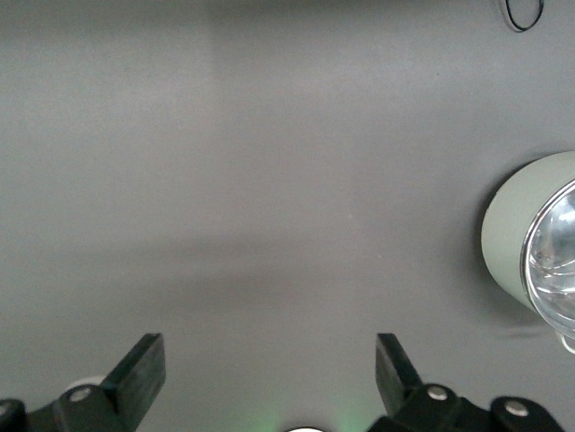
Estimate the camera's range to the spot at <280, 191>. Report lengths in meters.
0.588
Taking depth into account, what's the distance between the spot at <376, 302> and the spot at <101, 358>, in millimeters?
528
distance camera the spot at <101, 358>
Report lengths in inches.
26.7
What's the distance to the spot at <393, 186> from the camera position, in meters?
0.577
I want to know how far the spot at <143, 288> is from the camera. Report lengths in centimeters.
64.0
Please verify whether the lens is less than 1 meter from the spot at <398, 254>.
Yes.
